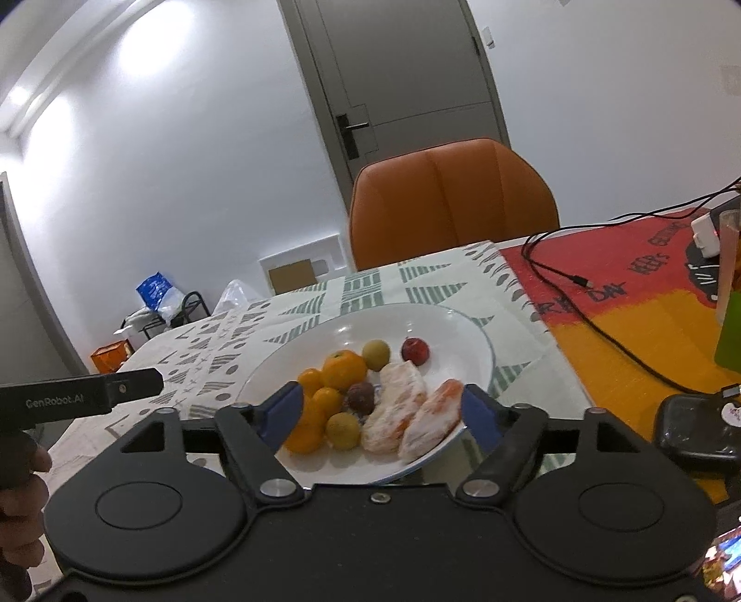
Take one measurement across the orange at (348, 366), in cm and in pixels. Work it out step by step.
Real span ≈ 3.8 cm
Edges: (323, 381), (362, 358)
Span in pixels = sqrt((362 - 323)^2 + (381 - 358)^2) = 45 px
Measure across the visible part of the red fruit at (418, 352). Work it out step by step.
Real span ≈ 2.5 cm
Edges: (402, 345), (429, 357)
Span in pixels = sqrt((429 - 402)^2 + (357 - 345)^2) = 30 px
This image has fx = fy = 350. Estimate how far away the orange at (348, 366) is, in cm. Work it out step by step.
Distance from the camera = focal length * real span / span in pixels = 350 * 3.8 / 45 = 29.6 cm
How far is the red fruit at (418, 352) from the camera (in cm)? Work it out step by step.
Distance from the camera = focal length * real span / span in pixels = 350 * 2.5 / 30 = 29.2 cm
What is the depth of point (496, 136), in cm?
150.7
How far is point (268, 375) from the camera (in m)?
0.298
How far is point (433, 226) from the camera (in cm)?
76.9
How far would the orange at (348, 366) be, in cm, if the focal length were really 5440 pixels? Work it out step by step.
Distance from the camera = focal length * real span / span in pixels = 5440 * 3.8 / 45 = 459.4 cm
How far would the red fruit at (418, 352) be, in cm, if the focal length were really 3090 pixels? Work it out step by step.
Distance from the camera = focal length * real span / span in pixels = 3090 * 2.5 / 30 = 257.5 cm
